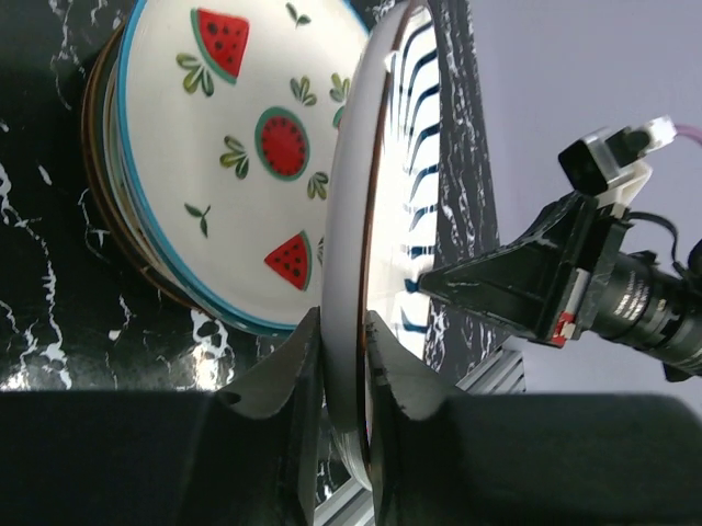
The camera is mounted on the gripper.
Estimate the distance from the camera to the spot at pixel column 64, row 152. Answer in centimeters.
23.5cm
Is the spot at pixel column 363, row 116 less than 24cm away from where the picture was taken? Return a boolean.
true
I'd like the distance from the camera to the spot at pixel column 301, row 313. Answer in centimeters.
24.6cm
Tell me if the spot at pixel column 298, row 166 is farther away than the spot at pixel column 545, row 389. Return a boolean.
false
